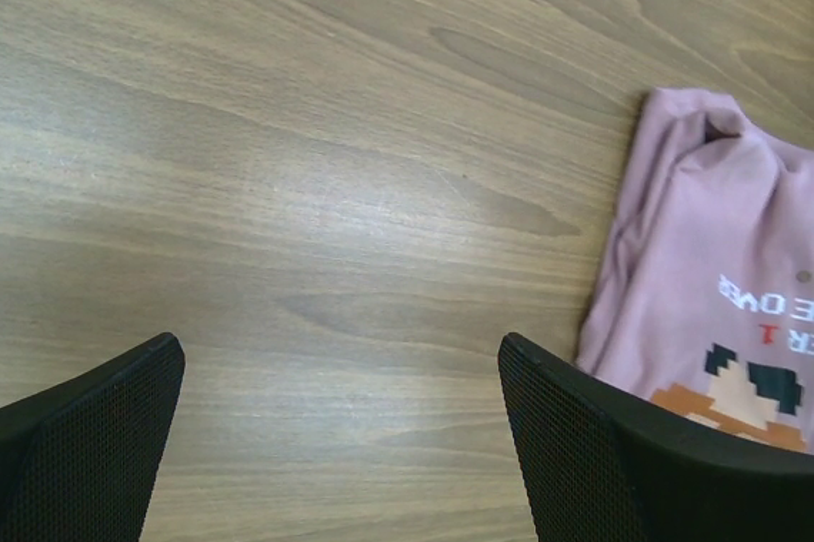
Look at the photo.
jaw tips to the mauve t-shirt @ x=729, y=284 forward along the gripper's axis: 15.2 centimetres
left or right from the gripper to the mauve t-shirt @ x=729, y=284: right
